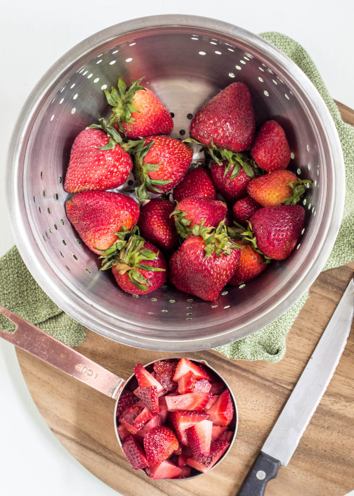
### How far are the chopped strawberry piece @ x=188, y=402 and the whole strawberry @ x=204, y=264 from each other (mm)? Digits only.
112

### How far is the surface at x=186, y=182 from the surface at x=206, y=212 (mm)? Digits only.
46

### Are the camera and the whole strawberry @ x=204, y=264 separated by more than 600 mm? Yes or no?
No

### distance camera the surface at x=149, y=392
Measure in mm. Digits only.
435

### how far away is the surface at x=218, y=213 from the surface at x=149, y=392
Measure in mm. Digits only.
142

